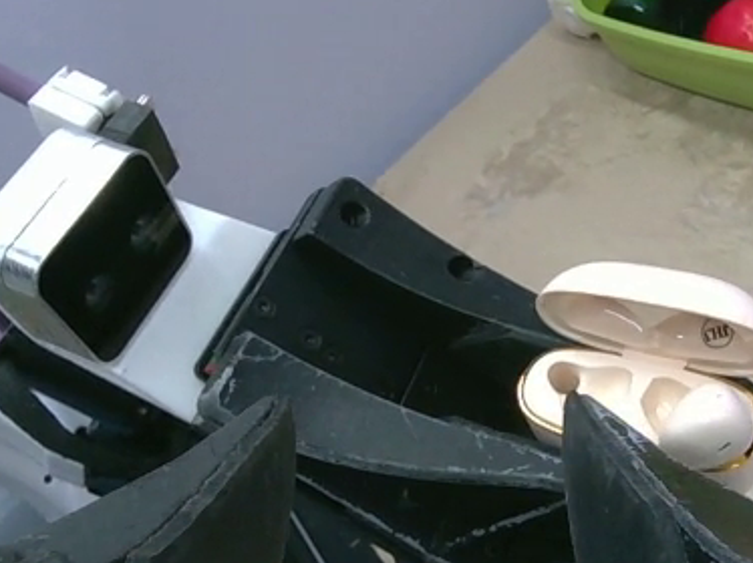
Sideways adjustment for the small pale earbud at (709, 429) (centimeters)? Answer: 5.6 centimetres right
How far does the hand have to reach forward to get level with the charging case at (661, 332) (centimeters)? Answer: 2.7 centimetres
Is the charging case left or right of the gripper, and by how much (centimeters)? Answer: 5.2 centimetres right
